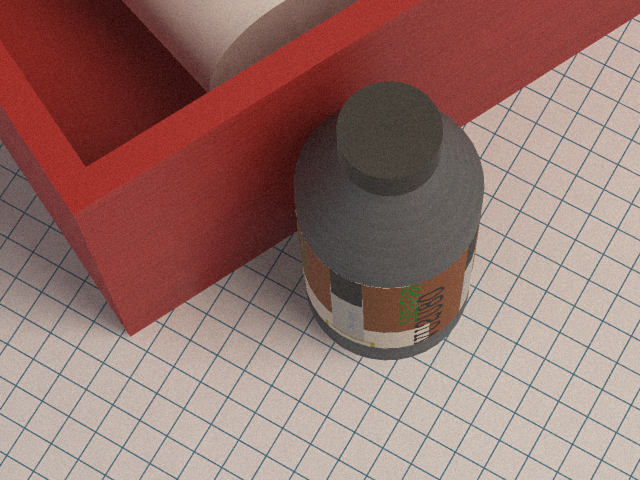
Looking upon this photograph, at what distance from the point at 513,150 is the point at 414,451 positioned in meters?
0.117

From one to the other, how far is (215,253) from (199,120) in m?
0.094

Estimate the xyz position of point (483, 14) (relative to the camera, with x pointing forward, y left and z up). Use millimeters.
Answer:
(548, -52, 72)

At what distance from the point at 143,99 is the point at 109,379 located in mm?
106

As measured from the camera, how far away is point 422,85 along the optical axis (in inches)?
22.36

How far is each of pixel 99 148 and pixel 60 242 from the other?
38mm

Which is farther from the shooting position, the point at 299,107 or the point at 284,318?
the point at 284,318

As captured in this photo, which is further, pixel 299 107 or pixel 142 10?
pixel 142 10

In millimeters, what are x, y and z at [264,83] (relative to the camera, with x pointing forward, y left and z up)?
(502, 16, 46)

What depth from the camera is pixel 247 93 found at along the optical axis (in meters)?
0.501

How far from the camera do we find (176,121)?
1.635ft

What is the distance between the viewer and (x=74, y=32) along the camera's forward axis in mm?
641

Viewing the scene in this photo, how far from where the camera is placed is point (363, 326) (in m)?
0.563

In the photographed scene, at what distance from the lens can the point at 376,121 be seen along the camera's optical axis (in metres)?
0.482

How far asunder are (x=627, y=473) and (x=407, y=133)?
0.549 ft

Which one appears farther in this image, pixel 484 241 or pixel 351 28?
pixel 484 241

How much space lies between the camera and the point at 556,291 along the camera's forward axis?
1.978 feet

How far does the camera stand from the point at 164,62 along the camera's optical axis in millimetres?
635

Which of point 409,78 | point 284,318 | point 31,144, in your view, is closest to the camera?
point 31,144

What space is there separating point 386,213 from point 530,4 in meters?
0.111

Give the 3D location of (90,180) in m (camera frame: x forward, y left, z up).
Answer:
(0.493, 0.066, 0.017)

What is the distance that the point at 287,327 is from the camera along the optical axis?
0.601 metres

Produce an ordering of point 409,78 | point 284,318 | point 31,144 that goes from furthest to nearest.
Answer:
point 284,318, point 409,78, point 31,144
